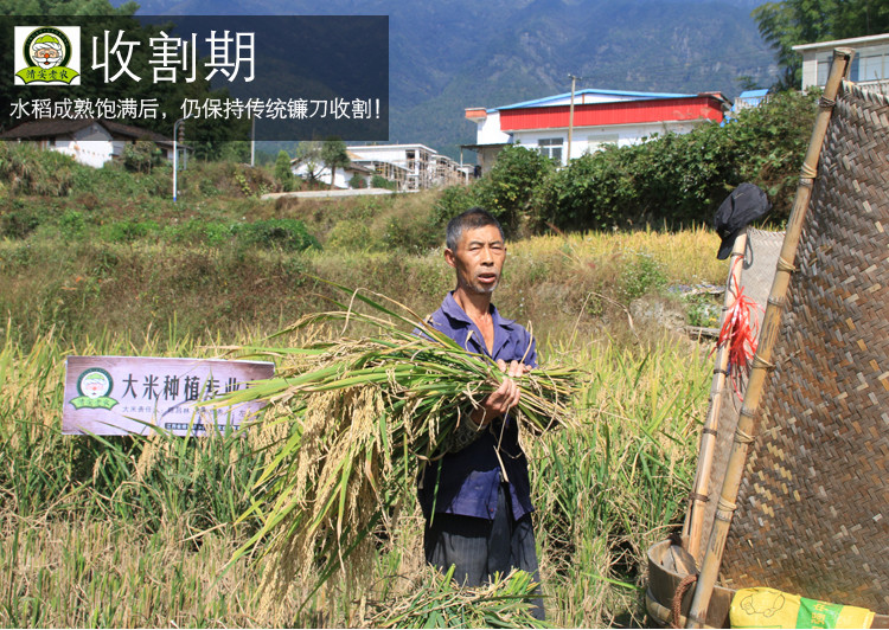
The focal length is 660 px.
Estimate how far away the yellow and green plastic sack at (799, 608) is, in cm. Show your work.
Opposite edges: (729, 611), (875, 613)
Real span ≈ 35.1 cm
Apparent span = √((875 − 729)² + (613 − 611)²) = 146 px
Distance from the camera = focal length × real span / apparent span = 660 × 35.1 / 146 = 158.7 cm
